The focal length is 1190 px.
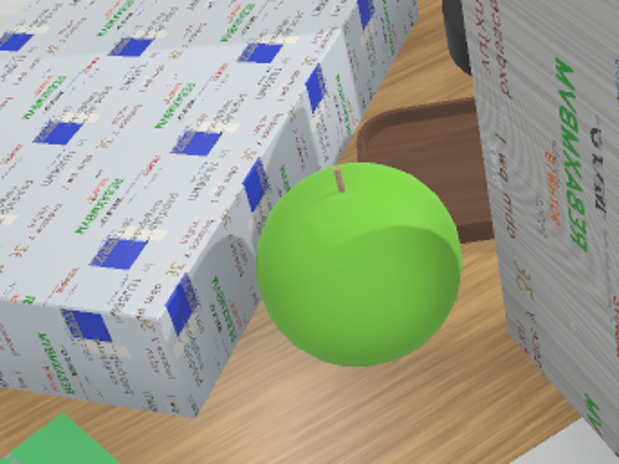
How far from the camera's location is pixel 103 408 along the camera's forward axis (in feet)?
1.556

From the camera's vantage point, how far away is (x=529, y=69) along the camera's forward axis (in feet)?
1.115

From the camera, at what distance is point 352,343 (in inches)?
16.77

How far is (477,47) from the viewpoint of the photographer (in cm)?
36.9

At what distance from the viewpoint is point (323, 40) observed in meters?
0.547

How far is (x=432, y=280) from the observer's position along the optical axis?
424 mm

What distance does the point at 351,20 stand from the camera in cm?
56.2

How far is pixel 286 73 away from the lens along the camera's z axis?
53.2 centimetres

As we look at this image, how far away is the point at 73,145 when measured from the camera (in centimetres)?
52.2
